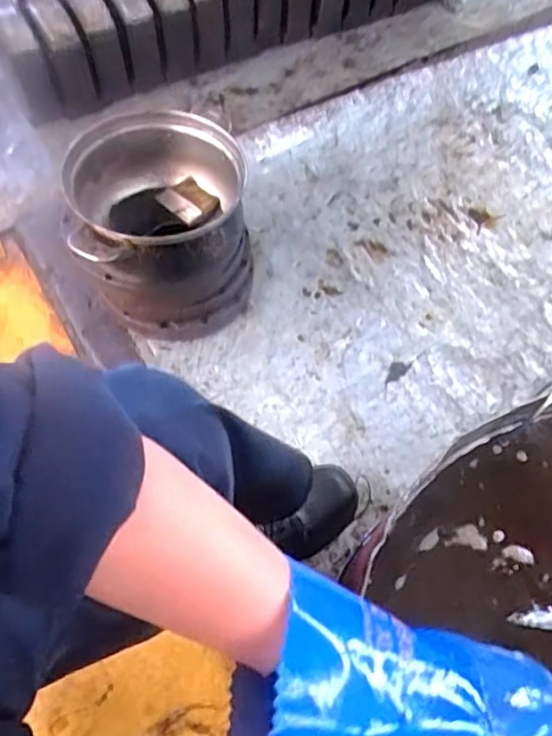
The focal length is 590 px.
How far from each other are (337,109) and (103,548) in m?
1.043

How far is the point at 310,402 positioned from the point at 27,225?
0.660 metres

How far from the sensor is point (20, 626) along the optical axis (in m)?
0.352

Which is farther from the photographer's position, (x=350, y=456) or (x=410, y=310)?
(x=410, y=310)

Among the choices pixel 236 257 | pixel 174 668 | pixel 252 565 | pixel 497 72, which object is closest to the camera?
pixel 252 565

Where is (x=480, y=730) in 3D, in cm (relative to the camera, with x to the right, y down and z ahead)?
(9.7, 17.2, 28.7)

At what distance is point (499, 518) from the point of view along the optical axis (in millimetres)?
511

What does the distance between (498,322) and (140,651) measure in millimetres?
719

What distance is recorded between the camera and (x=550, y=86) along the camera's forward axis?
1.208 meters

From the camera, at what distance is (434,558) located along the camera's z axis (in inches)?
19.48

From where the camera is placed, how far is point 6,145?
1238mm

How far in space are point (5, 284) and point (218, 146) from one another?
1.632ft

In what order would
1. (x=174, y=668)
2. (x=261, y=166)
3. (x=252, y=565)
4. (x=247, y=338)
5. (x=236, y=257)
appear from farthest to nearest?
1. (x=261, y=166)
2. (x=247, y=338)
3. (x=236, y=257)
4. (x=174, y=668)
5. (x=252, y=565)

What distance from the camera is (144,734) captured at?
2.368 ft

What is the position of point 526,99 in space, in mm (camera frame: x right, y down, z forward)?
(513, -550, 1197)

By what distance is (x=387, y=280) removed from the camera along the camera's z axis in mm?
1003

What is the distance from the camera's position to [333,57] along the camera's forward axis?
128.7 centimetres

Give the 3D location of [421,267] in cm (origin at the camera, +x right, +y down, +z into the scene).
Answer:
(25.1, -17.5, 101.8)

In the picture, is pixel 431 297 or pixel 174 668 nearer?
pixel 174 668

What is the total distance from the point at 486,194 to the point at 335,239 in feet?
1.001

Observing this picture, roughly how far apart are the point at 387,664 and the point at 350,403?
61.7 centimetres

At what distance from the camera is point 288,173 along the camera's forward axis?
1.082 meters

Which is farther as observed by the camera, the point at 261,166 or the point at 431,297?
the point at 261,166
